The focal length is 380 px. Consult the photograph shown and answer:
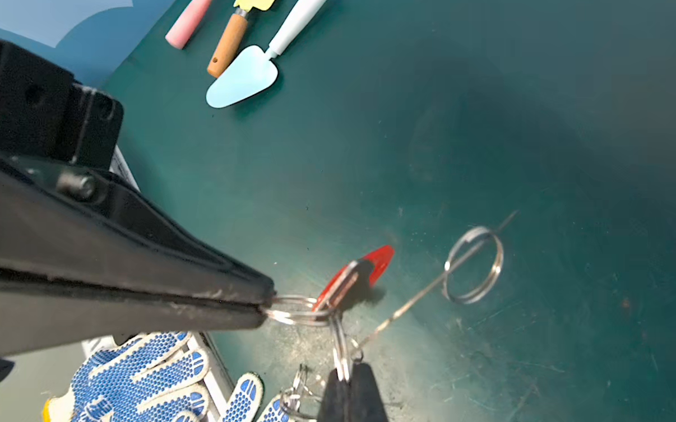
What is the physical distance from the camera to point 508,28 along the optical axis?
0.342m

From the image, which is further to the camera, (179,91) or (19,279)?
(179,91)

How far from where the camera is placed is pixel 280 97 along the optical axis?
0.438 metres

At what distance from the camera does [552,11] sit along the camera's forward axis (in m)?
0.328

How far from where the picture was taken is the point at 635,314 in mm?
265

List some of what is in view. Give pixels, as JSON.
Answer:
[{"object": "loose ring", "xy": [498, 260]}, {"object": "keys", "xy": [378, 260]}]

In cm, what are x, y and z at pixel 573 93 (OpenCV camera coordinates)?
(20.0, -9.5, 30.8)

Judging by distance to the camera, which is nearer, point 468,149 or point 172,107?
point 468,149

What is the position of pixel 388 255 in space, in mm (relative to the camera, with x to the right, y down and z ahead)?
(45, 34, 341)

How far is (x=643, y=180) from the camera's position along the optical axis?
276 mm

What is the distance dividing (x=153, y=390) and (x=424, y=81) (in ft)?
1.314

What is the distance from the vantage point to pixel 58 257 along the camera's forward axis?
8.3cm

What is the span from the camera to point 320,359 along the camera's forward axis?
35.1 cm

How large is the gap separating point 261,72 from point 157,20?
30.8 cm

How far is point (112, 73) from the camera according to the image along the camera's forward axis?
594mm

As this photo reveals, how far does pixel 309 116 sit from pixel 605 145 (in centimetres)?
27.8

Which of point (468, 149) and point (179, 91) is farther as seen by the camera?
point (179, 91)

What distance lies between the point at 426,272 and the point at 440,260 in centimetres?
1.5
